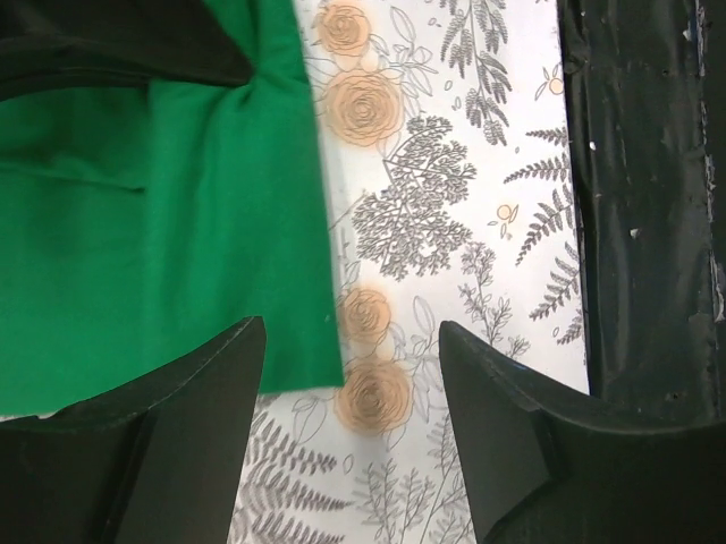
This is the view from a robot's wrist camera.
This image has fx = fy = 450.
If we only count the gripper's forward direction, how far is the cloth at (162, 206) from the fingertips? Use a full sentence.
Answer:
Measured along the approach axis, the fingertips are short of the cloth at (162, 206) by 2.9 in.
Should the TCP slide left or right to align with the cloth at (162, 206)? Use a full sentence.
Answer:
With the gripper as reference, the cloth at (162, 206) sits to the left.
